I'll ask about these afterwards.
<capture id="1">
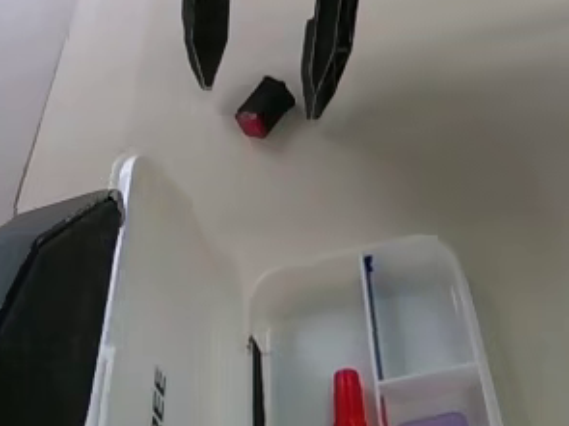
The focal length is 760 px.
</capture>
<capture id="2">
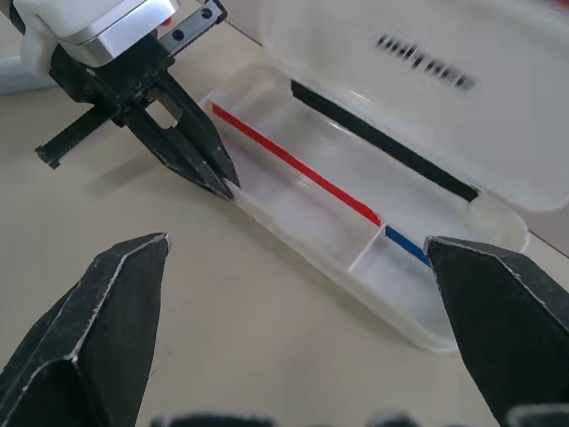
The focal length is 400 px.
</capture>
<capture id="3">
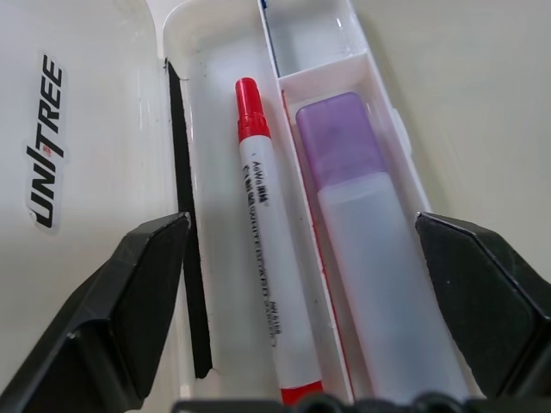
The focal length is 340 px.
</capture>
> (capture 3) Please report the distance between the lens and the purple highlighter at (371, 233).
approx. 11.8 cm
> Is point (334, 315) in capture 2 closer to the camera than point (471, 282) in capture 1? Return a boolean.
true
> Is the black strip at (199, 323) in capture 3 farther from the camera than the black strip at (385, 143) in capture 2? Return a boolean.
false
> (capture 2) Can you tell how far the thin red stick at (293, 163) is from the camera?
approx. 25.2 cm
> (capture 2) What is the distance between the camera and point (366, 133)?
approx. 25.9 cm
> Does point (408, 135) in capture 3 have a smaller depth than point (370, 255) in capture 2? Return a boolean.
true
